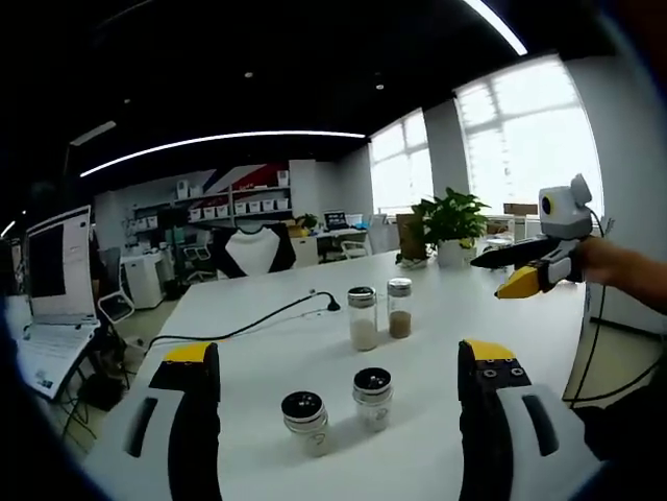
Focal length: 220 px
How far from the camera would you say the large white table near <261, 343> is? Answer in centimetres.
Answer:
44.1 cm.
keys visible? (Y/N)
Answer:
N.
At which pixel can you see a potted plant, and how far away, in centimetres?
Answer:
<451, 225>, 89.0 cm
